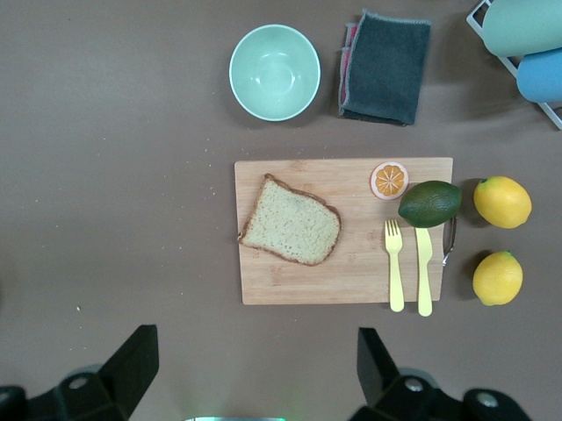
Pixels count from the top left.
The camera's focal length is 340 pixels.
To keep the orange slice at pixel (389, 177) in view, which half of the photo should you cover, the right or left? left
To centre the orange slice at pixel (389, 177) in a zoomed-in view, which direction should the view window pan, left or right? right
